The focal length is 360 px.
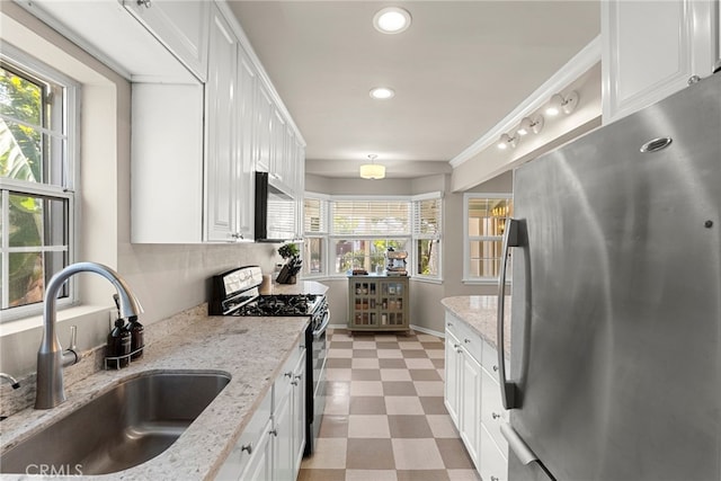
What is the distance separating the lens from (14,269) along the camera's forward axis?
1.16 meters

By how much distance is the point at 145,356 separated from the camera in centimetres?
147

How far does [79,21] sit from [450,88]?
2236 mm

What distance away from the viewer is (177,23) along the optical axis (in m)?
1.28

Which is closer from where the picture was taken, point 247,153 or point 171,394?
point 171,394

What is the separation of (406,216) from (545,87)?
3314 millimetres

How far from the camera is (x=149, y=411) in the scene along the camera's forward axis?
1274 millimetres

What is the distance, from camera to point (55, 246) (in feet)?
4.35

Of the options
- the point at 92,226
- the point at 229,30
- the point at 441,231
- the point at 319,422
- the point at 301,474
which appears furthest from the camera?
the point at 441,231

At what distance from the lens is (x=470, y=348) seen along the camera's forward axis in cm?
212

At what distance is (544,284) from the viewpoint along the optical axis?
3.30 feet

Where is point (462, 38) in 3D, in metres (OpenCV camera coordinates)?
(0.57, -1.13, 2.01)

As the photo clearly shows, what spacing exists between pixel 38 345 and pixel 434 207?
492 cm

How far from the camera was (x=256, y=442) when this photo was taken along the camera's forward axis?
1.18 m

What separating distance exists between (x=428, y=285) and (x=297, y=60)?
396 cm

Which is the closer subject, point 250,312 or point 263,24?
point 263,24

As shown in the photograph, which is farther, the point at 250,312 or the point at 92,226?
the point at 250,312

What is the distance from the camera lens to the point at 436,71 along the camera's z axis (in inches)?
94.6

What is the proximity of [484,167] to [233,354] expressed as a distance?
3463 millimetres

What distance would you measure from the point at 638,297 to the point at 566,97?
2.18m

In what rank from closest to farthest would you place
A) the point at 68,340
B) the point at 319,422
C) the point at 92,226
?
1. the point at 68,340
2. the point at 92,226
3. the point at 319,422

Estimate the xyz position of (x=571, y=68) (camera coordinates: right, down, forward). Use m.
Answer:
(1.35, -1.10, 2.28)

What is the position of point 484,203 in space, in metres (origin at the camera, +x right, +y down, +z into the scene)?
(1.87, -0.56, 5.36)
